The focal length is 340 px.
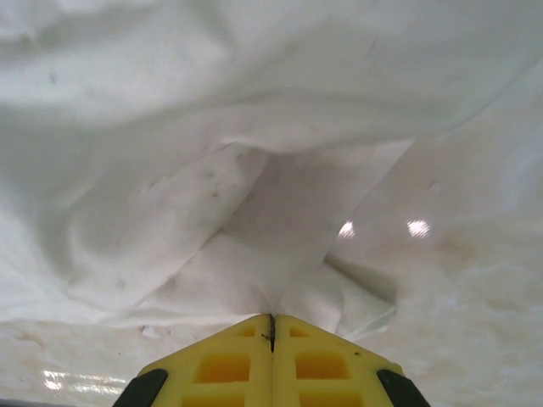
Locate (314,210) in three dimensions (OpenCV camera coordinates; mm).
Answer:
(21, 2, 168)

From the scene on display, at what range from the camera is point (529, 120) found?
13.3cm

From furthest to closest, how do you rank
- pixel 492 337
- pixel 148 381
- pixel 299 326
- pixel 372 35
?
1. pixel 492 337
2. pixel 372 35
3. pixel 299 326
4. pixel 148 381

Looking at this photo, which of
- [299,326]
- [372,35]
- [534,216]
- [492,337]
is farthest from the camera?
[492,337]

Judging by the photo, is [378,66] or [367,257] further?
[367,257]

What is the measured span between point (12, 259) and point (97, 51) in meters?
0.127

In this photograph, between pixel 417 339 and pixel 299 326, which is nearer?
pixel 299 326

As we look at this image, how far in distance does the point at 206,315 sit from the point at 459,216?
0.148 m

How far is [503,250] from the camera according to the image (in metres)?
0.161

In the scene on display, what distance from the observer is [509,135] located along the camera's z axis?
137 millimetres

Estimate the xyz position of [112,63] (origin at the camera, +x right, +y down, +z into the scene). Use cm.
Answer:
(-7.0, -6.3, 14.5)

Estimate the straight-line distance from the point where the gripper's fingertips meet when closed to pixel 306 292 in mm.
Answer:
86

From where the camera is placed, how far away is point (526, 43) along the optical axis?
0.401ft

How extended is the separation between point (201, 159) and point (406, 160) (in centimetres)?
9.5

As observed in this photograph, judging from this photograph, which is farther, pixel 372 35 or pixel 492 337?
pixel 492 337

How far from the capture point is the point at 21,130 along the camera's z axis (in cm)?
16.8

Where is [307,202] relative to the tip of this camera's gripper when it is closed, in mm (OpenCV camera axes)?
(17, -38, 73)

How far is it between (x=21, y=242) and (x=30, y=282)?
32mm

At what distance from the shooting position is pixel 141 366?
9.97 inches

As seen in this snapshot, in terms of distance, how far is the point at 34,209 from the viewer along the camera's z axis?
178 mm

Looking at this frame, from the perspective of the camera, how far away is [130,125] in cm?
15.9

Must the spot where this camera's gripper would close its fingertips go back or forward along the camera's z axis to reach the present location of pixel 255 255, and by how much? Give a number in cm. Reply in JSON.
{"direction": "forward", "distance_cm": 8.3}

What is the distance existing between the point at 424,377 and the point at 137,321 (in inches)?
7.47

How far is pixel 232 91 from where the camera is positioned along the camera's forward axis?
14.5 cm

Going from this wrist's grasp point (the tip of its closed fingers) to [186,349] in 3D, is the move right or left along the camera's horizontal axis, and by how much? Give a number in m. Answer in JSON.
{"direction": "left", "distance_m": 0.019}

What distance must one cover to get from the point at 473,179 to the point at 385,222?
4.3 cm

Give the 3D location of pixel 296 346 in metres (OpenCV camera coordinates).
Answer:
(0.006, 0.031, 0.074)
